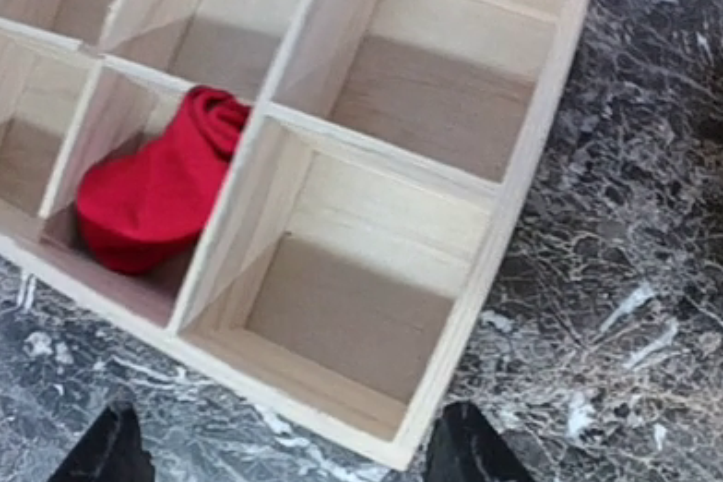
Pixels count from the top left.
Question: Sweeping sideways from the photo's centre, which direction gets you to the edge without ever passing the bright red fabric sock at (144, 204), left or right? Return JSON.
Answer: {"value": "right"}

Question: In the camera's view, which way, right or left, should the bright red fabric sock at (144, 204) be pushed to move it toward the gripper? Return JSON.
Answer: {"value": "right"}

